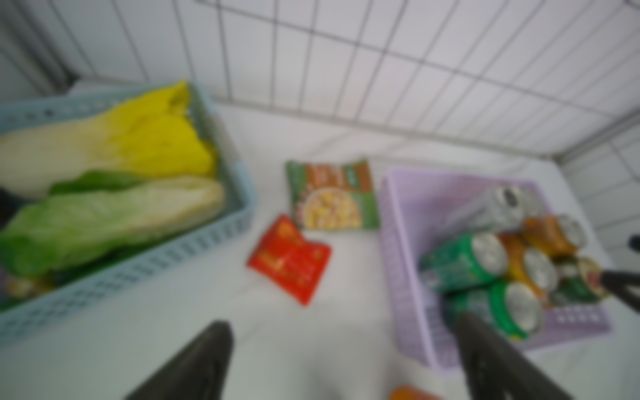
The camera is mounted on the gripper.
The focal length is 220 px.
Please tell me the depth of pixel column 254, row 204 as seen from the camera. The z-distance from the camera to pixel column 254, row 204 is 26.1 cm.
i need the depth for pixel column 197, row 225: Pixel column 197, row 225 has a depth from the camera of 27.5 cm.
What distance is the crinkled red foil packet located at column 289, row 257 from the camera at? The crinkled red foil packet located at column 289, row 257 appears at a camera distance of 30.5 cm.
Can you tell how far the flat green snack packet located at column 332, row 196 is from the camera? The flat green snack packet located at column 332, row 196 is at a depth of 37.3 cm.
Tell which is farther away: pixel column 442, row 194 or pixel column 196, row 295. Between pixel column 196, row 295 and pixel column 442, row 194, the one that lies farther from the camera is pixel column 442, row 194.
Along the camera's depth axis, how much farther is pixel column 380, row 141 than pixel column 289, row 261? Pixel column 380, row 141 sits deeper in the scene than pixel column 289, row 261, by 17.6 cm.
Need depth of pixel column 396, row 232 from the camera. Pixel column 396, row 232 is at a depth of 31.1 cm.
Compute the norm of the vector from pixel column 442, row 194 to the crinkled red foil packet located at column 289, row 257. Going straight from pixel column 442, row 194 to the crinkled red foil packet located at column 289, row 257 covers 30.5 cm.
